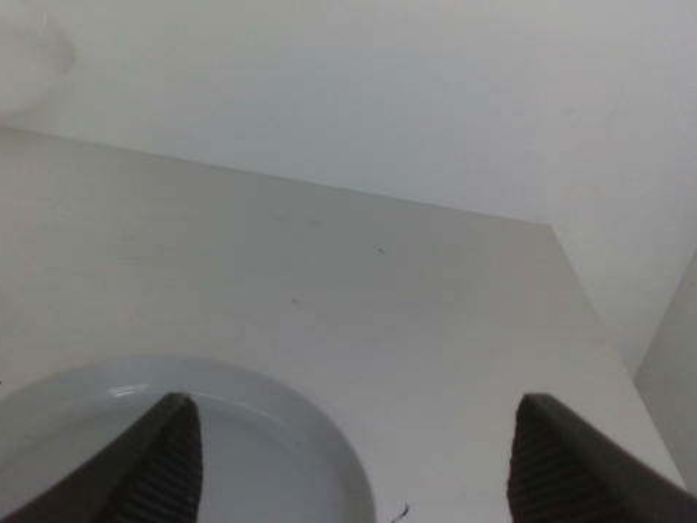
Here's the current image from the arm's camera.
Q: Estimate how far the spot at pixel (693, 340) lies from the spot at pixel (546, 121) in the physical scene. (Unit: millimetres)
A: 260 millimeters
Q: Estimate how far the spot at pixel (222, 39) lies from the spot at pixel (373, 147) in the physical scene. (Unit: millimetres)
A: 171 millimeters
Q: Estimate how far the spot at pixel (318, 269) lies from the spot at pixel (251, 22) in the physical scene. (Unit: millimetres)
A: 243 millimeters
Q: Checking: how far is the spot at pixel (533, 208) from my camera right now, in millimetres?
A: 659 millimeters
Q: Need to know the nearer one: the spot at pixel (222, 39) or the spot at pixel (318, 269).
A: the spot at pixel (318, 269)
